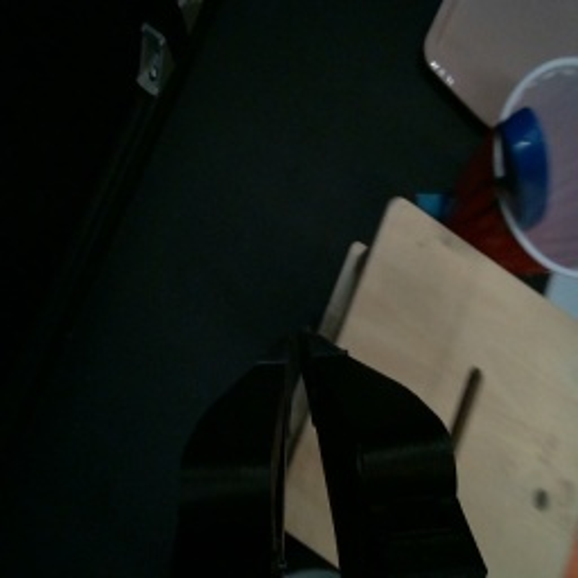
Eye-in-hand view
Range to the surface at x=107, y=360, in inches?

11.3

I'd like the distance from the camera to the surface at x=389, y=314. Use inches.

7.6

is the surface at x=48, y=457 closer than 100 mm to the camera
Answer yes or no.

No

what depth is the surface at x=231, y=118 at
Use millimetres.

307

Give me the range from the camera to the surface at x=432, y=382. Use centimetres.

19.1

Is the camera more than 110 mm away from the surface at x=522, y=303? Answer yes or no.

Yes

